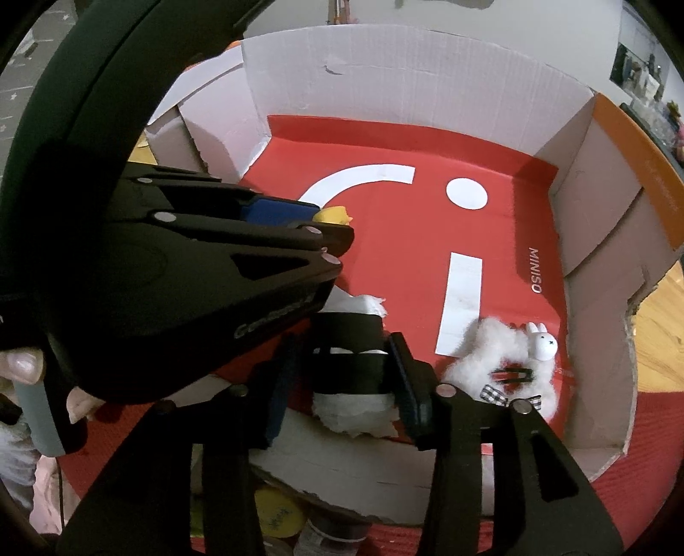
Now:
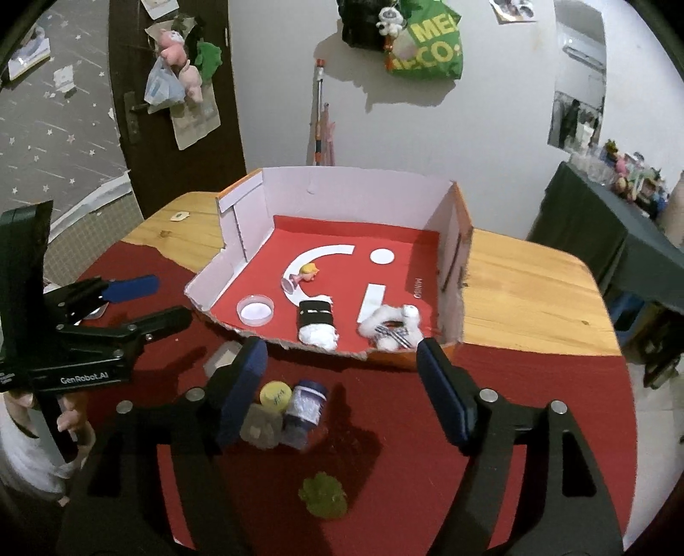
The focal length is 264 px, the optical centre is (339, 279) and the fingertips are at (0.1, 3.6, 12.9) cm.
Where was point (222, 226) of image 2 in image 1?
[155, 146]
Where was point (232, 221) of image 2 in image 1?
[181, 135]
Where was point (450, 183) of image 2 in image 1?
[590, 93]
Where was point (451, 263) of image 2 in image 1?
[598, 241]
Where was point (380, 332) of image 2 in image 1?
[493, 403]
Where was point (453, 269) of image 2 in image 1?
[601, 253]
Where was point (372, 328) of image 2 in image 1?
[478, 392]
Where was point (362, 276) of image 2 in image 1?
[436, 231]
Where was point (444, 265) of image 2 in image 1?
[572, 232]
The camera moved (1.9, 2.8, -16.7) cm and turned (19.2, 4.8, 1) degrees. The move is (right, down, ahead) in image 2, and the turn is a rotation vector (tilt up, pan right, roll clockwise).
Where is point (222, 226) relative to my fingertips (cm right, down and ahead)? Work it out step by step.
Match in image 1: (155, 146)
Lens distortion: too large to triangulate
Depth ≈ 29.6 cm
Right of the camera ≈ -14.4 cm
Down from the camera ≈ -6.4 cm
From the fingertips = (right, down, depth) − fingertips = (-14.4, -6.4, 29.6) − (0.1, 3.6, 12.9) = (-14.5, -10.0, 16.7) cm
Between the fingers? no
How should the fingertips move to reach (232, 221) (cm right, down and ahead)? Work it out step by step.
Match in image 1: (181, 135)
Lens distortion: too large to triangulate
Depth ≈ 31.3 cm
Right of the camera ≈ -13.7 cm
Down from the camera ≈ -7.4 cm
From the fingertips = (right, down, depth) − fingertips = (-13.7, -7.4, 31.3) − (0.1, 3.6, 12.9) = (-13.8, -11.0, 18.4) cm
Between the fingers? no
